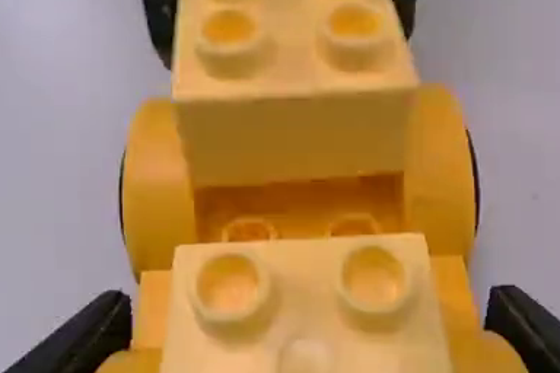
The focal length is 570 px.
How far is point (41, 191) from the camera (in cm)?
13.3
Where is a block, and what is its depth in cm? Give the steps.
Location: (305, 346)
Edge pixels: (165, 344), (445, 344)
Span in the image = 445 − 165 = 280 px
Physical span ≈ 3.2 cm
Distance = focal length × physical span / span in the image = 570 × 3.2 / 280 = 6.5 cm
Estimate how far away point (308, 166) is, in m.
0.09
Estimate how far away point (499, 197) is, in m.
0.12
